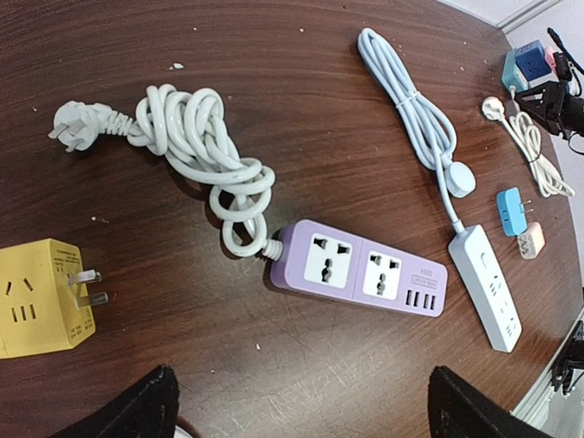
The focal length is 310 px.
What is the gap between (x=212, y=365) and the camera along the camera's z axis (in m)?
0.203

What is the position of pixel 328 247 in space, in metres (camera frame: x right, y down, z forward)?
(0.020, 0.014, 0.218)

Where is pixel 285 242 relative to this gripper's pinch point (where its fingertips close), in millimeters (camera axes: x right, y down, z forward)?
(-12, -43, 125)

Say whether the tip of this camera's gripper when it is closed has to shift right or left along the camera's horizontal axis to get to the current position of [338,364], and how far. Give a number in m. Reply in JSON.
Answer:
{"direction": "right", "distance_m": 0.031}

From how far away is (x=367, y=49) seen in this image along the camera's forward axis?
28.4cm

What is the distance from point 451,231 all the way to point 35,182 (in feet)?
1.304

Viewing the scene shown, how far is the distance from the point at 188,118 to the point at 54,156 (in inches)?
4.51

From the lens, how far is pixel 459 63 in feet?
1.293

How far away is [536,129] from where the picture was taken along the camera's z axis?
40.2 cm

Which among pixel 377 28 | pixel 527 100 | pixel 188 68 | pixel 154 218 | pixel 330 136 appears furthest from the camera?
pixel 527 100

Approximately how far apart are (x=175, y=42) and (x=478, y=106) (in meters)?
0.420

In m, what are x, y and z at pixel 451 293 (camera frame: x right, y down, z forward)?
(0.167, 0.072, 0.306)

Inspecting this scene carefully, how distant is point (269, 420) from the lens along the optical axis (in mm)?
211

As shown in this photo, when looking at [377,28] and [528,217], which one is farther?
[528,217]

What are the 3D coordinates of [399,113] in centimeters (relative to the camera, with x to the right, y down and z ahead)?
(11.0, -12.7, 31.2)

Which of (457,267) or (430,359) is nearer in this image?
(430,359)

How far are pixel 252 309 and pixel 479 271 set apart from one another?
0.239 m

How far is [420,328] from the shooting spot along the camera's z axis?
0.281 meters

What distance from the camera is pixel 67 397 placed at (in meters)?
0.155

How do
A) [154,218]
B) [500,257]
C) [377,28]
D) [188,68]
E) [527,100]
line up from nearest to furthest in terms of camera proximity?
[154,218], [188,68], [377,28], [500,257], [527,100]

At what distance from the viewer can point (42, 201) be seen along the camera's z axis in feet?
0.555

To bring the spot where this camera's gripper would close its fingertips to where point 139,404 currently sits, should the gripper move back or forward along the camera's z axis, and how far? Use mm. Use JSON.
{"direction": "back", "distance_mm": 25}

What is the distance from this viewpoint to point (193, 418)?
7.47 inches

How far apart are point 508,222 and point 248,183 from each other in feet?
1.177

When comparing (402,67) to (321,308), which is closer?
(321,308)

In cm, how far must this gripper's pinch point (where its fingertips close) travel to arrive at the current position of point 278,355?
13.9

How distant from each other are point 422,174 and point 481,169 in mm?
127
